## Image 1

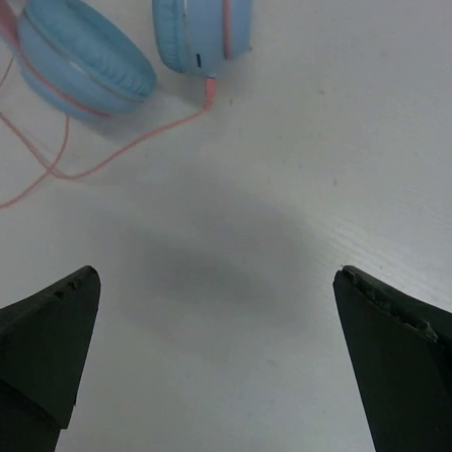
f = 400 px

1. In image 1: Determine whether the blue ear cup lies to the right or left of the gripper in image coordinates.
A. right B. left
B
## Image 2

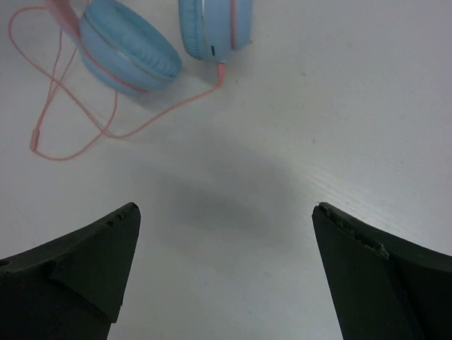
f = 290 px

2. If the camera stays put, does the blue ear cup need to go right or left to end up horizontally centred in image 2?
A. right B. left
A
